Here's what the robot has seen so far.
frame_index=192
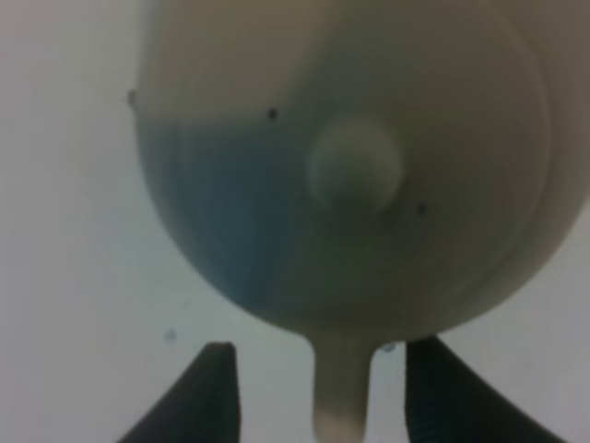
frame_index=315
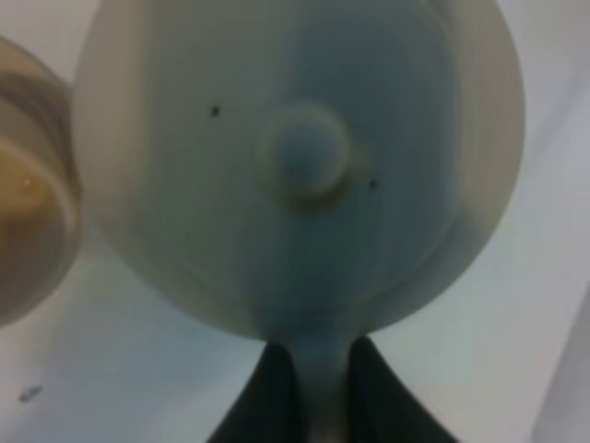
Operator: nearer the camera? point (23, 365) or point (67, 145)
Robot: Closer: point (67, 145)
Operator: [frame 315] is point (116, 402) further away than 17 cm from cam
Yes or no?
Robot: yes
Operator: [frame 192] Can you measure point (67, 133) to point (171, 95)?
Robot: Straight line: 3.5 cm.
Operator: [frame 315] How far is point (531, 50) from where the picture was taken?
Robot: I'd say 25.2 cm.
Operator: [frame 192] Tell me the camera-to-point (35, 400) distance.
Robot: Maybe 19.1 cm.
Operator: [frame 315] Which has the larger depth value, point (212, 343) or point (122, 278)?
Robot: Point (212, 343) is deeper.
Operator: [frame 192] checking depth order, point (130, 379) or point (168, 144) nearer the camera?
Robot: Closer: point (168, 144)
